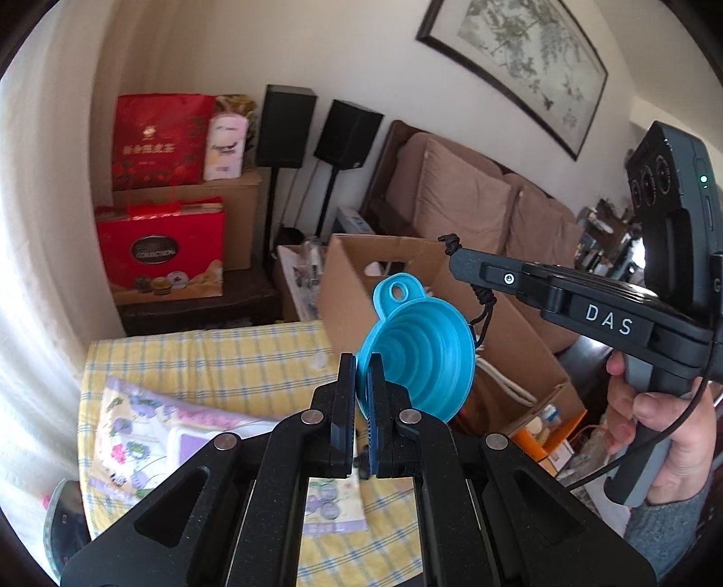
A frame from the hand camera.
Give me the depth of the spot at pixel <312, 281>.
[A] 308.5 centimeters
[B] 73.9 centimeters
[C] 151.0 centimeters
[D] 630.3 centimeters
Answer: [B]
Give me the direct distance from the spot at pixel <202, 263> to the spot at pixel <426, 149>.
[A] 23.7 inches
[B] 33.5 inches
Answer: [B]
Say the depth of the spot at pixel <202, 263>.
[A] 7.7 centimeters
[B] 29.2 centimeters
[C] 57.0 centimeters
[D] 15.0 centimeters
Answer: [C]
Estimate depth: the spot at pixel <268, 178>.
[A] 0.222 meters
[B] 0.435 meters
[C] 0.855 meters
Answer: [C]
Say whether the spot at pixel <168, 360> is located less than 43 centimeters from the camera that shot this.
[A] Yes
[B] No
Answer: [A]
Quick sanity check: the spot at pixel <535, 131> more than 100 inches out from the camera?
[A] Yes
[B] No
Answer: [B]
